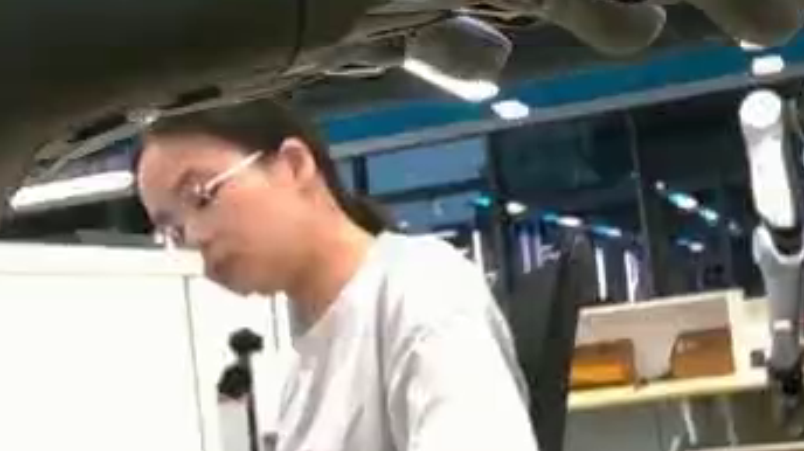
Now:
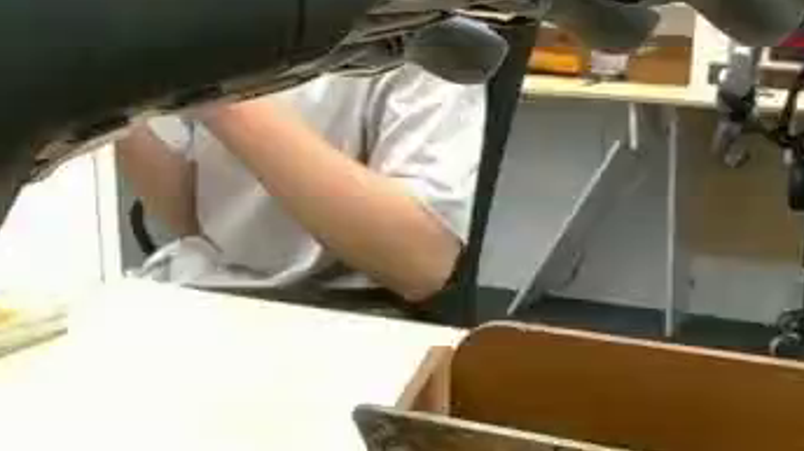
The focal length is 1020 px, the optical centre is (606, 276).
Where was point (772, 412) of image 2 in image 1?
out of view
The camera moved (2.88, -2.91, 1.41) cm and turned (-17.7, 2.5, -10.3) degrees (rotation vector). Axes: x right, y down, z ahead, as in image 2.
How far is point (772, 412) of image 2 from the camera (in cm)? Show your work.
In image 1: out of view, so can't triangulate
Estimated depth ≈ 16.3 cm
